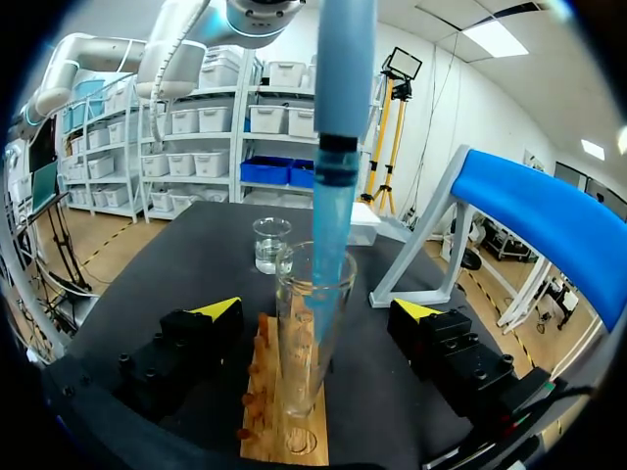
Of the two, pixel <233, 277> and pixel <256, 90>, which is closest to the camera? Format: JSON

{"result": "pixel <233, 277>"}

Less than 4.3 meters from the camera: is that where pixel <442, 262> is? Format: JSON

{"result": true}

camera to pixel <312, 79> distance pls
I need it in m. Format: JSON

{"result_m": 1.42}

